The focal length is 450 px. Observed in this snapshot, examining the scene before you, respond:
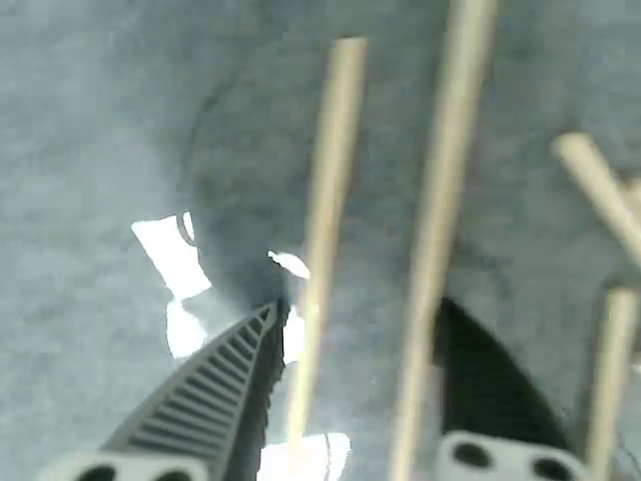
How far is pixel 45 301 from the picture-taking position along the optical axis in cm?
13.2

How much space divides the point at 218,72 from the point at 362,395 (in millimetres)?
106

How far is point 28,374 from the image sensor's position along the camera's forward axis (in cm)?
14.3

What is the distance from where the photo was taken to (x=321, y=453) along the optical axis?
0.519 ft

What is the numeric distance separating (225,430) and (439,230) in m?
0.074

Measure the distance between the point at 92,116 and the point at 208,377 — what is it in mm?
68

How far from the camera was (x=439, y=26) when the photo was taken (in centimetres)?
10.3

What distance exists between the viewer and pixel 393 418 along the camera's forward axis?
15.3 centimetres

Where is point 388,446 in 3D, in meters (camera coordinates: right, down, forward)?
(0.026, 0.072, 0.158)

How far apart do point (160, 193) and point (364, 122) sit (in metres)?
0.056

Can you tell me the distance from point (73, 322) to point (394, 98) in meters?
0.111

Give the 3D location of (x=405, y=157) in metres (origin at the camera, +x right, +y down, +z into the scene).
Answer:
(0.024, -0.020, 0.116)

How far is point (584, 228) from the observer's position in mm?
122

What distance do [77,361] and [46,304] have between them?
21mm

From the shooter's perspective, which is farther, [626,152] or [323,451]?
[323,451]

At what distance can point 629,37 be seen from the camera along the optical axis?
10.2 cm

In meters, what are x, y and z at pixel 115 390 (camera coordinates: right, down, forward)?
(-0.063, 0.049, 0.146)

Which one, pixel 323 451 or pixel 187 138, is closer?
pixel 187 138

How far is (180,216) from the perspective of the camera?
12.2 cm

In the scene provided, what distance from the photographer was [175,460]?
2.86 inches
